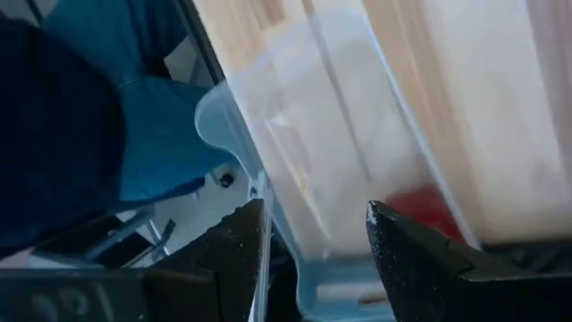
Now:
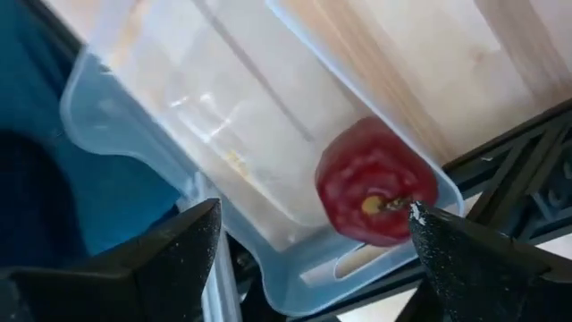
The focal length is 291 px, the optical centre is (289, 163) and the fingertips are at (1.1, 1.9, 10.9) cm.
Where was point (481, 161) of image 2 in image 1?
[514, 252]
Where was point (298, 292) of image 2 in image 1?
[321, 304]
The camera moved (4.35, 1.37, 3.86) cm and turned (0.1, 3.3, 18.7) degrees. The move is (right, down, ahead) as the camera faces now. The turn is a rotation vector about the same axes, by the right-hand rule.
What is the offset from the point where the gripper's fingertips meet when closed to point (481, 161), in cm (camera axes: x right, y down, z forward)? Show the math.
Match in image 1: (514, 252)
Lens distortion: small
Without the rotation = (514, 252) rotated by (-0.1, -3.3, -18.7) degrees = (504, 178)
Parallax in x = 504 - 481 = 23 px
Pixels from centre = 504 - 289 = 215 px
Depth = (focal length * move right - pixels from centre * move ahead) / parallax = (291 * 4.35 - 215 * 3.86) / 23 = (1265.85 - 829.9) / 23 = 435.95 / 23 = 19.0 cm
Right of the camera = (x - centre x) * depth / focal length = (481 - 289) * 19.0 / 291 = 12.5 cm
Down from the camera = (y - centre y) * depth / focal length = (161 - 163) * 19.0 / 291 = -0.1 cm
Offset = (right, down, depth) - fingertips = (12.5, -0.1, 19.0) - (1.1, 1.9, 10.9) = (11.4, -2.0, 8.1) cm
Between the fingers? no
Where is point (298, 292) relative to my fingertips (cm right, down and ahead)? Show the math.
Match in image 1: (321, 304)
Lens distortion: small
Without the rotation = (321, 304) rotated by (-0.1, -3.3, -18.7) degrees = (348, 288)
Parallax in x = 348 - 298 = 50 px
Pixels from centre = 348 - 289 = 59 px
Depth = (focal length * move right - pixels from centre * move ahead) / parallax = (291 * 4.35 - 59 * 3.86) / 50 = (1265.85 - 227.74) / 50 = 1038.11 / 50 = 20.8 cm
Right of the camera = (x - centre x) * depth / focal length = (298 - 289) * 20.8 / 291 = 0.6 cm
Down from the camera = (y - centre y) * depth / focal length = (292 - 163) * 20.8 / 291 = 9.2 cm
Offset = (right, down, depth) - fingertips = (0.6, 9.2, 20.8) - (1.1, 1.9, 10.9) = (-0.5, 7.3, 9.9) cm
Between the fingers? no
